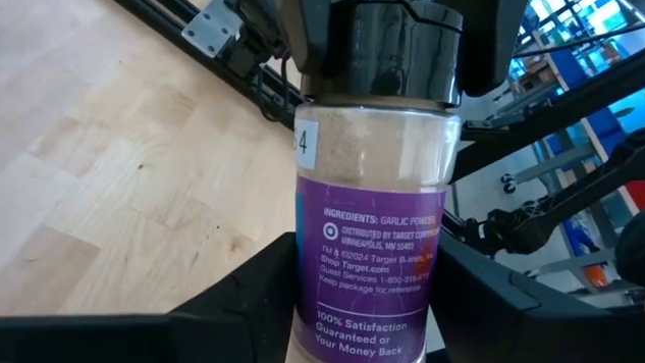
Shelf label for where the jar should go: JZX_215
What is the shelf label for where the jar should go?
The jar should go to the shelf labelled JZX_215.
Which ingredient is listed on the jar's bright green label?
The label is purple; it lists garlic powder
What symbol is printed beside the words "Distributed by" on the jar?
A bullseye logo
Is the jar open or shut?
The jar is shut, with its lid on.
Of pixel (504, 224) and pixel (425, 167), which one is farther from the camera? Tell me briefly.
Pixel (504, 224) is more distant.
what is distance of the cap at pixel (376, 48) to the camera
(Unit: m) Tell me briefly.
It's roughly 0.073 m from the lens.
